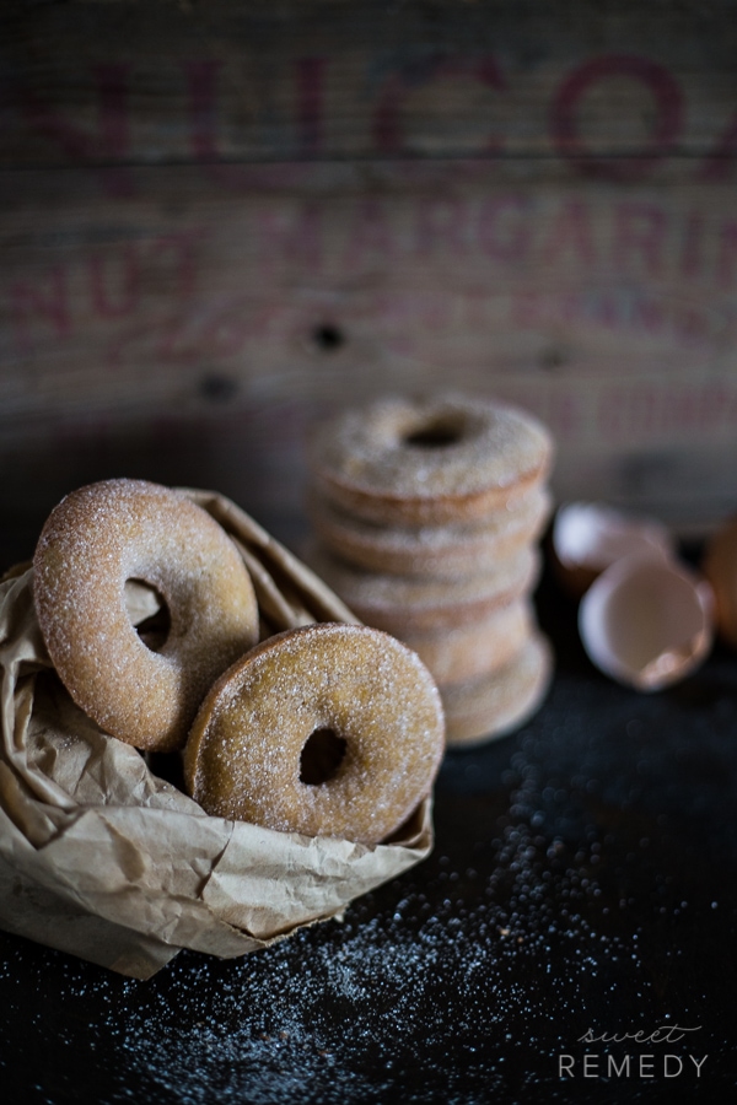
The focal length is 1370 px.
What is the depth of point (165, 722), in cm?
36.2
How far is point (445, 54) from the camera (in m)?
0.463
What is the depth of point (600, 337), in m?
0.528
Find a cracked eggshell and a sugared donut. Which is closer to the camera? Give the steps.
Cracked eggshell: at (646, 621), depth ≈ 49.1 cm
Sugared donut: at (102, 618), depth ≈ 34.9 cm
Compare the depths: 34.9 < 49.1
Closer to the camera: sugared donut
